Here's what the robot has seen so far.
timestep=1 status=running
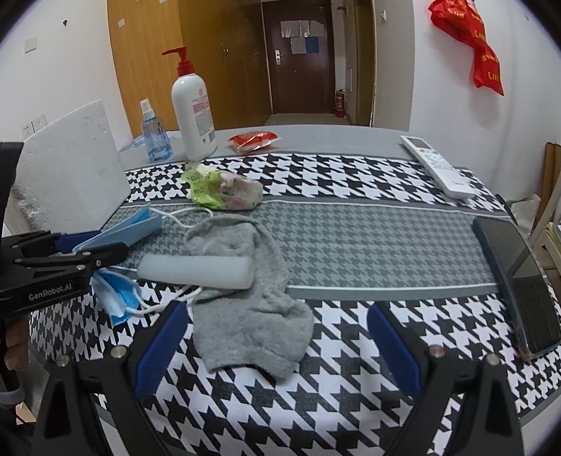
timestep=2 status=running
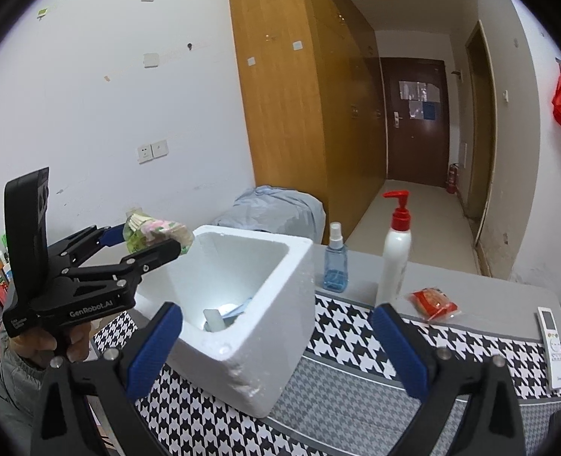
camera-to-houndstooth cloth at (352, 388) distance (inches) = 9.1
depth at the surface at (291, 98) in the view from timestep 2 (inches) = 49.9
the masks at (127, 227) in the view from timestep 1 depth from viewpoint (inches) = 7.2
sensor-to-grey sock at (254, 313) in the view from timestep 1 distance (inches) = 5.2
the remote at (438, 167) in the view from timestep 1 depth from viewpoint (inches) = 10.0
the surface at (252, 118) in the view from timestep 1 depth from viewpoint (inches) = 97.8
